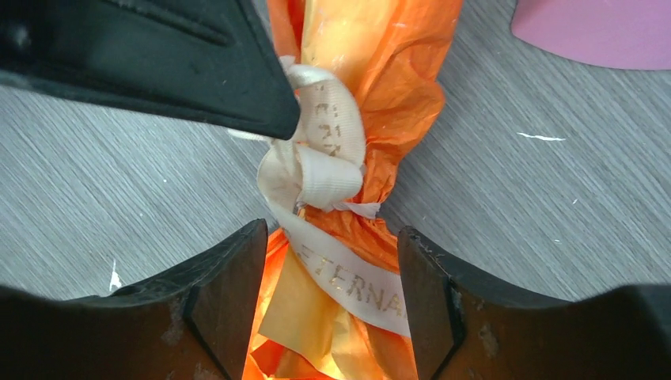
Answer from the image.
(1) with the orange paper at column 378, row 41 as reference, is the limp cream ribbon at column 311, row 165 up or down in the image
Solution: down
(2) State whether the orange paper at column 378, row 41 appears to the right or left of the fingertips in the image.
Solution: right
